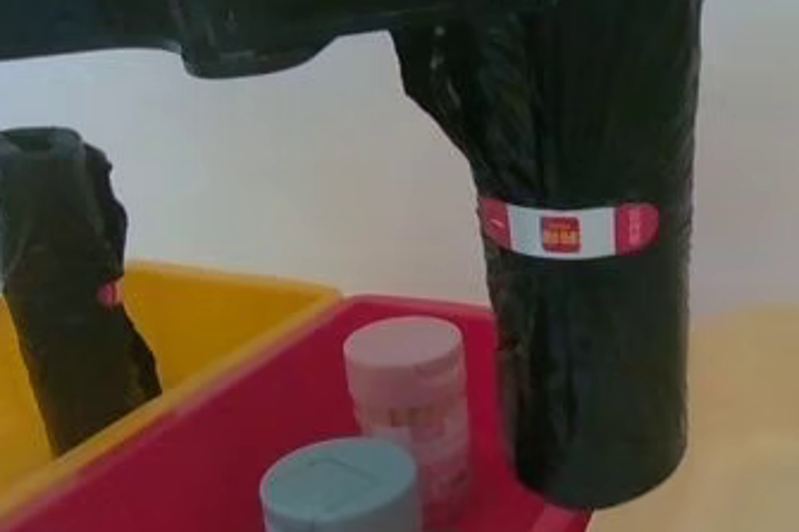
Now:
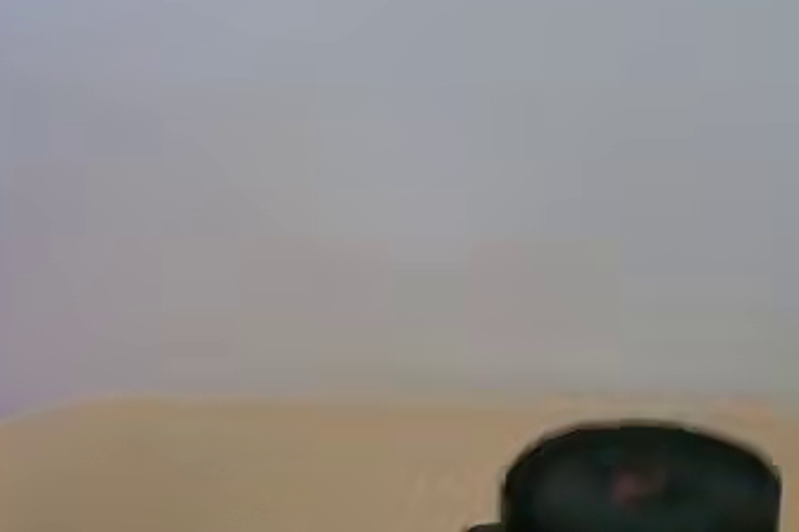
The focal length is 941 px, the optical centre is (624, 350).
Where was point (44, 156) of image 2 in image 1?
[742, 144]
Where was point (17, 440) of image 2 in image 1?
[727, 330]
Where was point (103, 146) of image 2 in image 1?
[784, 137]
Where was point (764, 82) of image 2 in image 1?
out of view
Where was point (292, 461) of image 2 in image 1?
out of view
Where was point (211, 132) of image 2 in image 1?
out of view
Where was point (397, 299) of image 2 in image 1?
out of view
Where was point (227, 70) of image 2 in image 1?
out of view
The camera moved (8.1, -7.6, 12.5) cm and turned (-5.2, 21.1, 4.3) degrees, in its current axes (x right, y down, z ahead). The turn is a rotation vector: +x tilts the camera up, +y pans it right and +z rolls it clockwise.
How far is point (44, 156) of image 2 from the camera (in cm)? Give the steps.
Same point in image 1: (742, 144)
Lens distortion: small
Corrected for the turn = (742, 144) rotated by (5.2, -21.1, -4.3) degrees = (368, 50)
Disparity in x = 368 − 44 = 324 px
Pixels from centre = 368 − 624 = -256 px
Depth = (focal length × move right − pixels from centre × move ahead) ÷ disparity = (941 × 8.1 − (-256) × 12.5) ÷ 324 = (7622.1 − (-3200)) ÷ 324 = 10822.1 ÷ 324 = 33.4 cm
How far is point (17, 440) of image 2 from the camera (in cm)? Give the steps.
Same point in image 1: (727, 330)
Lens distortion: small
Corrected for the turn = (727, 330) rotated by (5.2, -21.1, -4.3) degrees = (369, 247)
Disparity in x = 369 − 17 = 352 px
Pixels from centre = 369 − 624 = -255 px
Depth = (focal length × move right − pixels from centre × move ahead) ÷ disparity = (941 × 8.1 − (-255) × 12.5) ÷ 352 = (7622.1 − (-3187.5)) ÷ 352 = 10809.6 ÷ 352 = 30.7 cm
